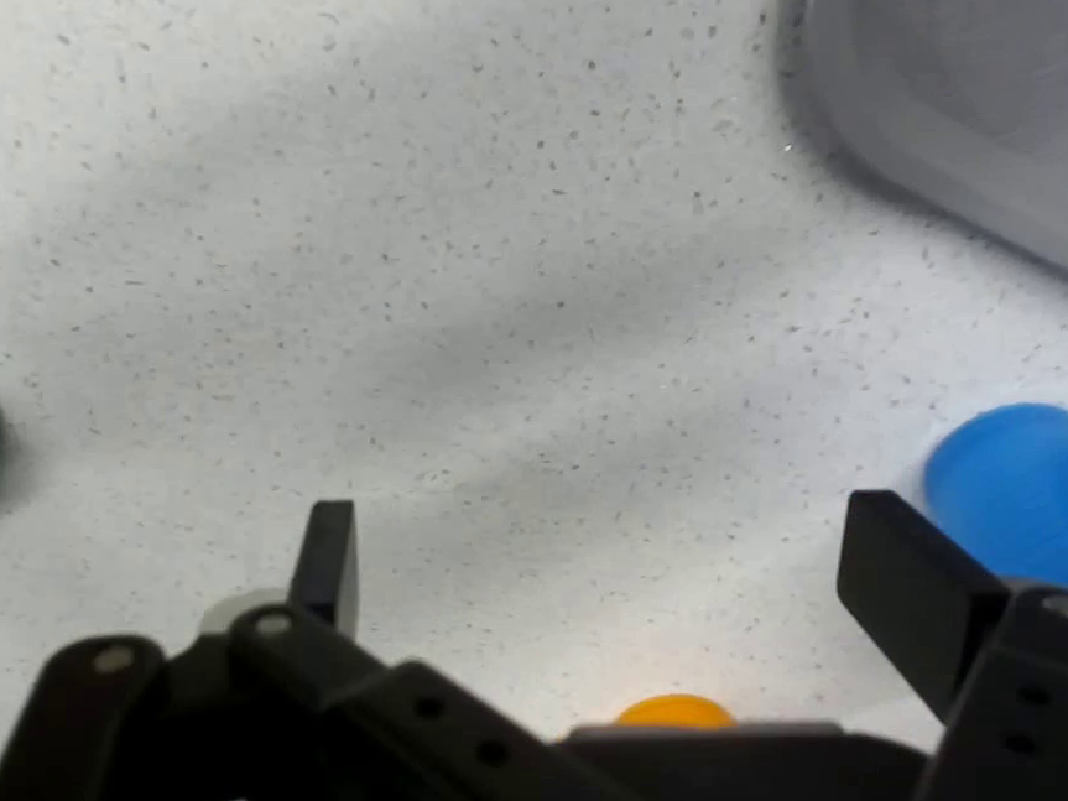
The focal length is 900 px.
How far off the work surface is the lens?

It's 279 mm up.

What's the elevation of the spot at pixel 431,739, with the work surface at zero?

Its height is 224 mm.

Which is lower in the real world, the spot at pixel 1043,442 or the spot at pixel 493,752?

The spot at pixel 1043,442 is lower.

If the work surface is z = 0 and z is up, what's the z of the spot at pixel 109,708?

It's 217 mm up.

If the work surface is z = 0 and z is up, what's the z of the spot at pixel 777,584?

It's 0 mm up.

